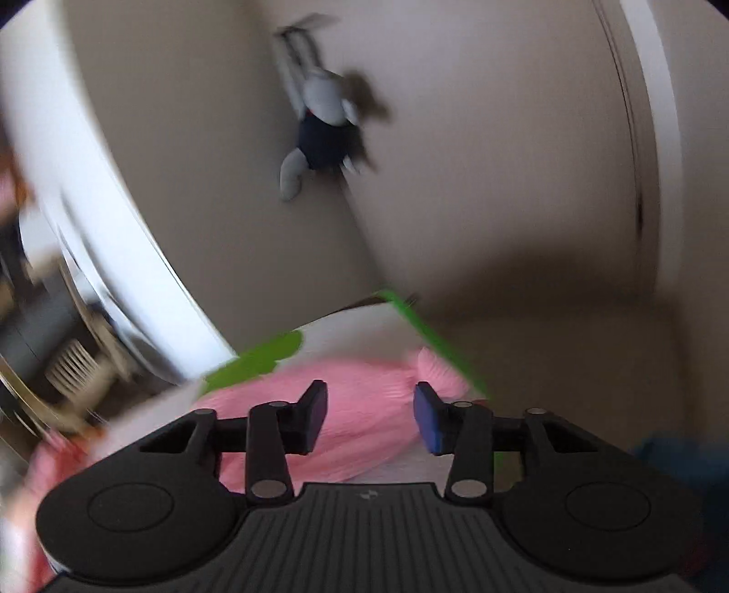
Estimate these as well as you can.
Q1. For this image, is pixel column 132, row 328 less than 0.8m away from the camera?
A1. Nope

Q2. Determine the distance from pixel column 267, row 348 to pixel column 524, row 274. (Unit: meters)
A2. 0.739m

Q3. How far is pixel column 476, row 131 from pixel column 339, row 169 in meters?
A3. 0.429m

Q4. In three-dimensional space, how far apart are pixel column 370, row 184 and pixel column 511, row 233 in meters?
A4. 0.403m

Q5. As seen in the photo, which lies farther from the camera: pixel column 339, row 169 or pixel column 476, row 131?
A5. Pixel column 339, row 169

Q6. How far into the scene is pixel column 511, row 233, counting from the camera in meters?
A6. 0.802m

